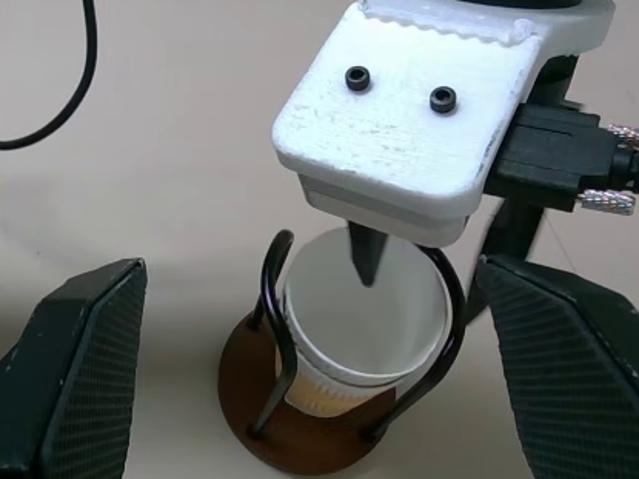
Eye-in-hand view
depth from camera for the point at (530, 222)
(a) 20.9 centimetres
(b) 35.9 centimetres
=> a
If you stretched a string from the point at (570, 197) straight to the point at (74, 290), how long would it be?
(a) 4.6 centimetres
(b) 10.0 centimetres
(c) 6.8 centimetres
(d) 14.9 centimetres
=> b
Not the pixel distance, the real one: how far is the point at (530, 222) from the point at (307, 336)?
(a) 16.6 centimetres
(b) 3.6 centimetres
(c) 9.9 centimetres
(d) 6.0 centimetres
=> c
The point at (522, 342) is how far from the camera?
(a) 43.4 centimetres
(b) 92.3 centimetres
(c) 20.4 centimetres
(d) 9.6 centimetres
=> d
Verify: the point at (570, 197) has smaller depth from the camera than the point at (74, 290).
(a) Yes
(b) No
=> b
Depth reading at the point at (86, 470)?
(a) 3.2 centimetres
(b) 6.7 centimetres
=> b
